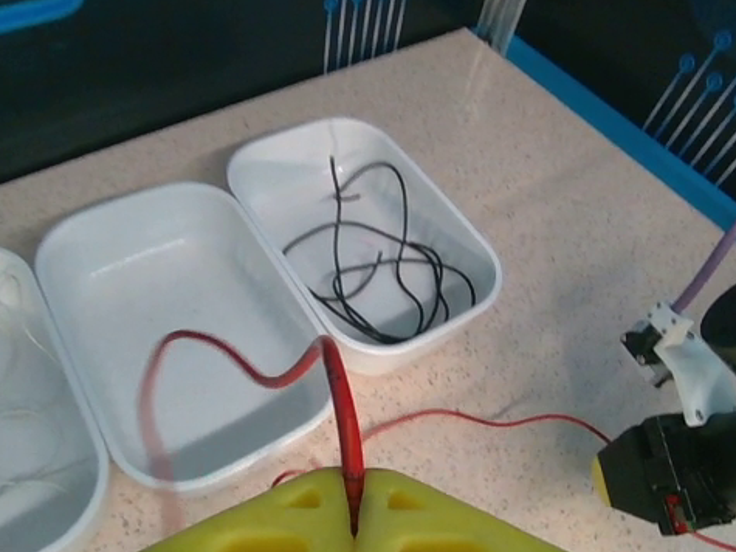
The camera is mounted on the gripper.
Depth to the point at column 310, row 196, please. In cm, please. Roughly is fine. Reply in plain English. Looking through the camera, the point at column 310, row 196 is about 60 cm away.
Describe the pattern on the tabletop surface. The tabletop is pale beige-pink with small darker speckles scattered across it.
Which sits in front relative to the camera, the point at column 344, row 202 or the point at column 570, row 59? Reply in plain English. Comparing the point at column 344, row 202 with the point at column 570, row 59, the nearer to the camera is the point at column 344, row 202.
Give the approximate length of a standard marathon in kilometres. About 42.2 kilometres
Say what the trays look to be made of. Smooth plastic
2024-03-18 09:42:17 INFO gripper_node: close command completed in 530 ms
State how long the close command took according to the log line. The close command took 530 ms.
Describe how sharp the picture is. Slightly soft, with some motion blur
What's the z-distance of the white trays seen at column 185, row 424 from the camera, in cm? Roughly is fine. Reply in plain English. The camera is separated from the white trays seen at column 185, row 424 by 44 cm.
